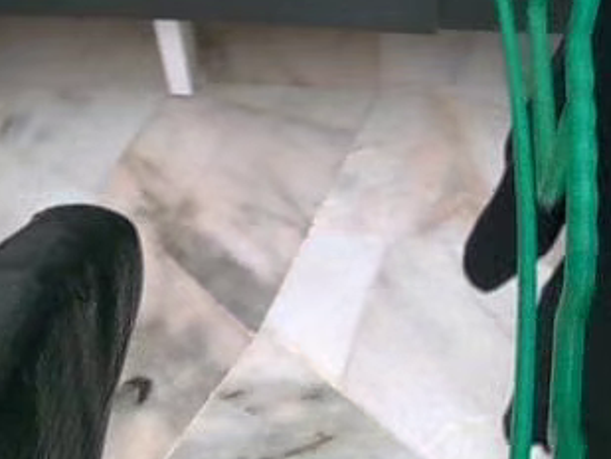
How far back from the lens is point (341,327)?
It's 102.2cm away.
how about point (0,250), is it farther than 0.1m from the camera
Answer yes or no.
No
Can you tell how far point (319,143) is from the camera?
Roughly 121.0cm.
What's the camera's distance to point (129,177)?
119.5cm from the camera.
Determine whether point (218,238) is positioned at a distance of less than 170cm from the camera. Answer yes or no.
Yes
